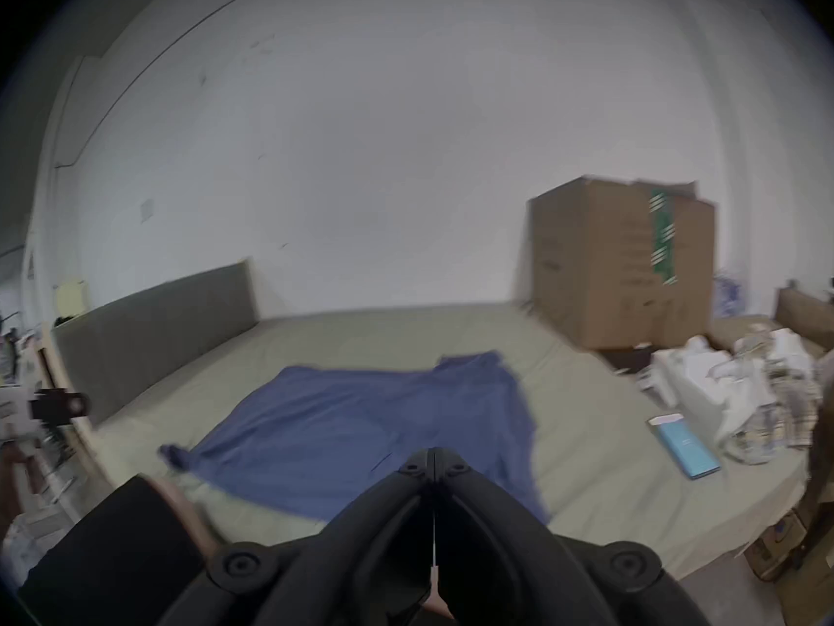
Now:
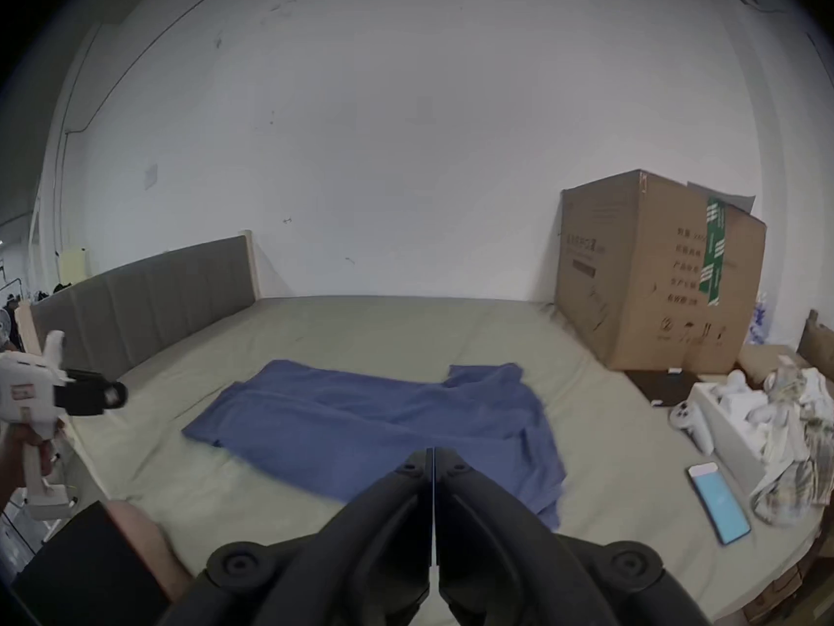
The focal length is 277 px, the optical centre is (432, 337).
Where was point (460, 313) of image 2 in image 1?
[447, 316]
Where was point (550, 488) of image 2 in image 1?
[523, 438]
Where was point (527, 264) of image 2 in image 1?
[504, 269]
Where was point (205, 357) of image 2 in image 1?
[221, 370]
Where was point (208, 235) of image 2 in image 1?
[208, 263]
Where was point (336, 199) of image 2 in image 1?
[328, 224]
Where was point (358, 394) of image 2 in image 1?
[363, 385]
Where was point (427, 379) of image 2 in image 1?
[419, 368]
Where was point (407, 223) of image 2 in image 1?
[393, 241]
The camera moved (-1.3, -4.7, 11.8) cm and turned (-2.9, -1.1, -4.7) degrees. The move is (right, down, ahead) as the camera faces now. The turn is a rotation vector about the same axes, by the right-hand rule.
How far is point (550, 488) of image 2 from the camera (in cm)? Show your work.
Match in image 1: (523, 438)
Lens distortion: too large to triangulate
Estimated depth ≈ 32.6 cm
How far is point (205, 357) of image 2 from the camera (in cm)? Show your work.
Match in image 1: (221, 370)
Lens distortion: too large to triangulate
Estimated depth ≈ 68.5 cm
